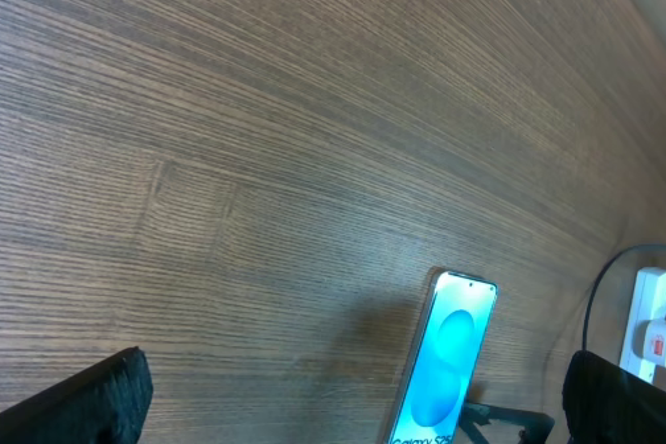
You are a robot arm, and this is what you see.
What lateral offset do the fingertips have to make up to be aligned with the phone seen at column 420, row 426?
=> 4.3 centimeters right
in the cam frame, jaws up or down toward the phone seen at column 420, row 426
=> Down
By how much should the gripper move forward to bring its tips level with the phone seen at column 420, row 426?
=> 15.1 centimeters
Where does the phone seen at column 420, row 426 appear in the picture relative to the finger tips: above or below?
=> Below
